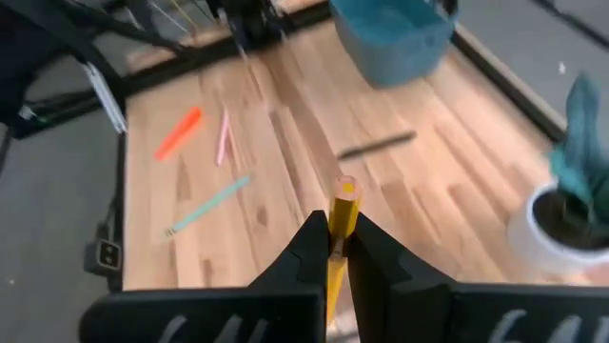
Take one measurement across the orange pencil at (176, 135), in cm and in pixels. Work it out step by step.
Real size ≈ 14.0 cm
Edge pixels: (156, 158), (200, 109)
Apparent size = √((200 - 156)² + (158 - 109)²) = 66 px
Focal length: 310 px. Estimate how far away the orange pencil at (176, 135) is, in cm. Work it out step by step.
Distance from the camera = focal length × real size / apparent size = 310 × 14.0 / 66 = 65.8 cm
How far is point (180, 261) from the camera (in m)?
0.501
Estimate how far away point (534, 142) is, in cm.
49.4
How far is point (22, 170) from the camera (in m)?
1.952
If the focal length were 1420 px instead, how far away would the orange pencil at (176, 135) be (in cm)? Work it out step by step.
Distance from the camera = focal length × real size / apparent size = 1420 × 14.0 / 66 = 301.2 cm
